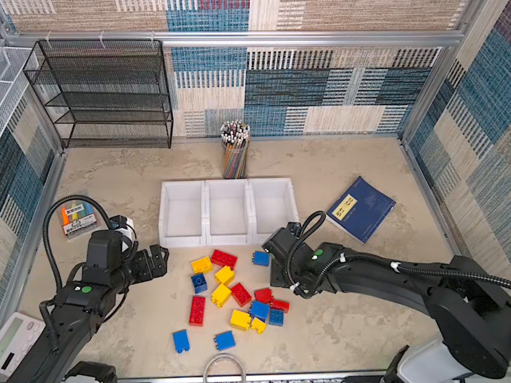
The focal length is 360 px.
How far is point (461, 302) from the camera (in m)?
0.45
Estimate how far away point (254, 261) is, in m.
0.94
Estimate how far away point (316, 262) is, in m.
0.64
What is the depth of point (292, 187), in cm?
100.6
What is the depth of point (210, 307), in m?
0.87
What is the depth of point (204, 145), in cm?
122.3
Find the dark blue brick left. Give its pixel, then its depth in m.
(199, 281), 0.875 m
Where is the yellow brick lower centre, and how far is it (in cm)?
(222, 293), 87.1 cm
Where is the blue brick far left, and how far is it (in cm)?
(181, 340), 81.8 cm
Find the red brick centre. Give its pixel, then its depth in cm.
(238, 292), 88.4 cm
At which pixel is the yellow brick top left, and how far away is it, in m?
(203, 266), 0.932 m
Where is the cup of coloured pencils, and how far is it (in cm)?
(235, 134), 98.1 cm
